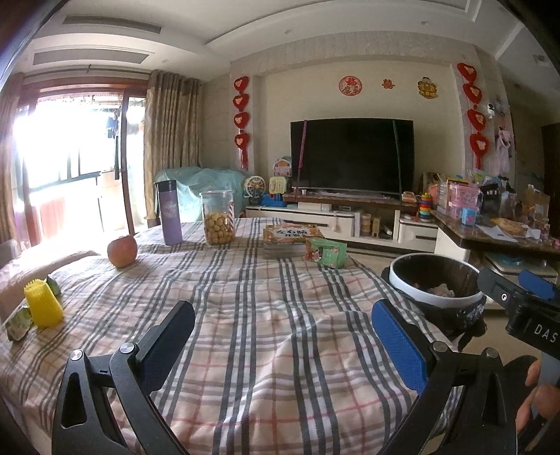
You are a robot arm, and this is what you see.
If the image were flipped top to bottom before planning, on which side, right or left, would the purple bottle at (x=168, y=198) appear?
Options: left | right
left
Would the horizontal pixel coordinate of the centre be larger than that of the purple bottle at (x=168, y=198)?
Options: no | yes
yes
